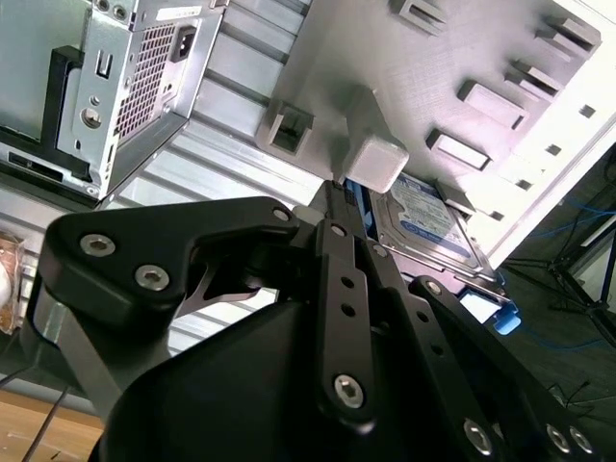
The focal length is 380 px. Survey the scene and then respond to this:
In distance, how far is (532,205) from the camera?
38.2cm

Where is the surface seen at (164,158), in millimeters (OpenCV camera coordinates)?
(-139, -69, 369)

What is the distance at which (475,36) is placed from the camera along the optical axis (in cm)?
29.8

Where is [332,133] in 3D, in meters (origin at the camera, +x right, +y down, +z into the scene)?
(0.023, -0.087, 0.345)

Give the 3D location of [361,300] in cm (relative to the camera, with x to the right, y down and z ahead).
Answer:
(1.3, 1.7, 9.0)

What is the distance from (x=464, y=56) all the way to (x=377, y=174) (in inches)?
6.61

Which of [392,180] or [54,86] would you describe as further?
[392,180]

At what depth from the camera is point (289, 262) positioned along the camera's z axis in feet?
0.38

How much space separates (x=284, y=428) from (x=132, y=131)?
0.803 feet

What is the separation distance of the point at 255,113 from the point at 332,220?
0.793 feet

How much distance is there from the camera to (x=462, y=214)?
0.34m

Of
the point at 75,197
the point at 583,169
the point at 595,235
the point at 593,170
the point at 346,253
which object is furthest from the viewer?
the point at 593,170

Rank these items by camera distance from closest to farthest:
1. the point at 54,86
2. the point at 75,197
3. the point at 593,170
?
the point at 54,86, the point at 75,197, the point at 593,170

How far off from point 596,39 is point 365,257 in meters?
0.29

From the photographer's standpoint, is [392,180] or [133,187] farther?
[133,187]

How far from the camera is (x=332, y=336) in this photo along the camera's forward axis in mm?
74

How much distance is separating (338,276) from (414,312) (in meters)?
0.02

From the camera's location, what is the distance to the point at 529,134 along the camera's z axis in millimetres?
344

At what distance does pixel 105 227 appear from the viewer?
8.0cm

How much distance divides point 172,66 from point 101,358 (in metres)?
0.26

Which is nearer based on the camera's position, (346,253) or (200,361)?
(200,361)

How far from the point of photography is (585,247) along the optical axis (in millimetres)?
1283

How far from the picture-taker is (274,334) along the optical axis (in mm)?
79
